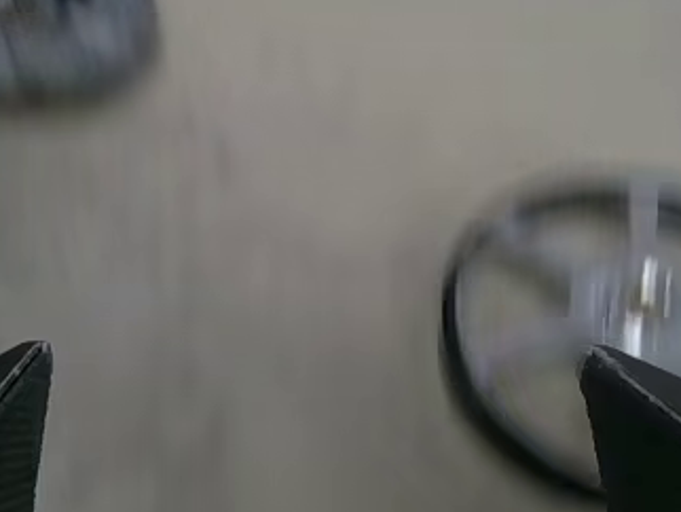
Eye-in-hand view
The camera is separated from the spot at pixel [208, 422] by 0.149 meters.
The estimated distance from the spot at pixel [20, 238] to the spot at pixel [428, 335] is 0.084 meters.
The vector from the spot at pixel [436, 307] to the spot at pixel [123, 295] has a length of 0.064 meters.
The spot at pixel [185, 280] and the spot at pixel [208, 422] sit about 0.031 meters from each other.
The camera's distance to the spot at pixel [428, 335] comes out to 0.173 meters.
